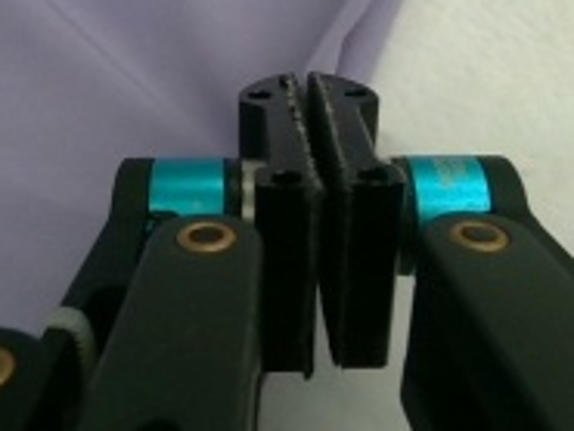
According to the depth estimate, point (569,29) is 12.7 centimetres from the camera.
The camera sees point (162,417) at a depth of 5.2 centimetres.
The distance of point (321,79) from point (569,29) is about 5.6 centimetres.
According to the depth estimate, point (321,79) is 10.2 centimetres from the camera.
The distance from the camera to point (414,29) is 12.5 centimetres.
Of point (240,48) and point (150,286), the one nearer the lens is point (150,286).
